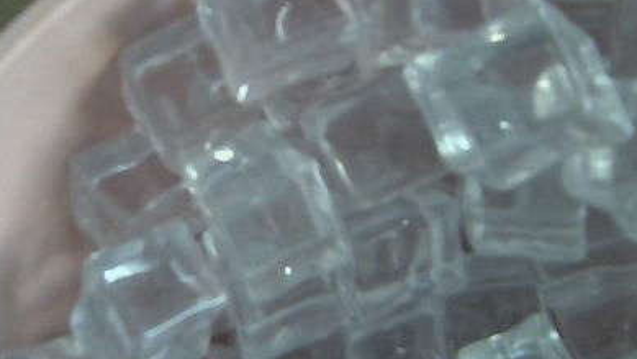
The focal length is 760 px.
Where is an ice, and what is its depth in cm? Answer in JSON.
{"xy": [519, 94], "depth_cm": 14.6}
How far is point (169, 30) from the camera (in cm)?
15.6
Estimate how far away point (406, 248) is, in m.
0.153
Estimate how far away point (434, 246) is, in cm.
15.2
